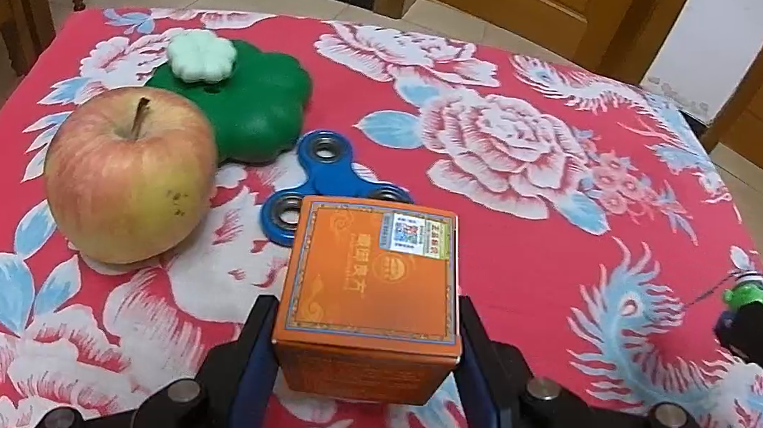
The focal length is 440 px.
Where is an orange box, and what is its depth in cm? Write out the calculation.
Location: (368, 309)
Edge pixels: (282, 292), (456, 308)
Size in pixels = √((456 - 282)² + (308 - 292)²) = 175 px
Physical size ≈ 4.1 cm
Distance = focal length × physical size / size in pixels = 440 × 4.1 / 175 = 10.3 cm
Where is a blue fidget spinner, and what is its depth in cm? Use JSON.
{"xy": [324, 151], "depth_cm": 23.2}
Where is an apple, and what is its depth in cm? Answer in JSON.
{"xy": [129, 164], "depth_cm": 13.3}
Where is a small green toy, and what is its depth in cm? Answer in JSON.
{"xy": [253, 109], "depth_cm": 21.0}
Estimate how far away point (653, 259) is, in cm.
22.4
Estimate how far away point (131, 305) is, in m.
0.160
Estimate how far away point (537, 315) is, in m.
0.189
